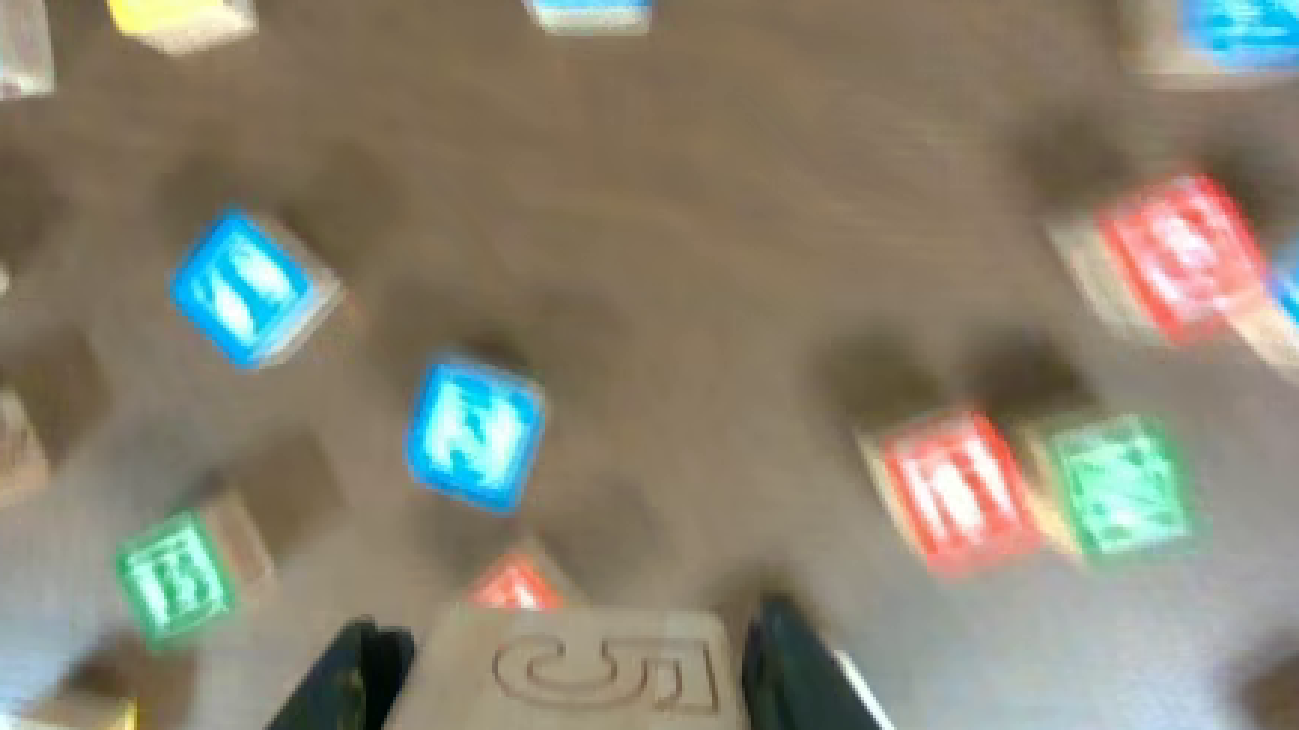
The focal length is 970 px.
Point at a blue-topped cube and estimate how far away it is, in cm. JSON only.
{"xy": [481, 406], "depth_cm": 26.3}
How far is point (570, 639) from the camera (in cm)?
8.4
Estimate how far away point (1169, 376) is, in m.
0.277
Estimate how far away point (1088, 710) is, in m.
0.285
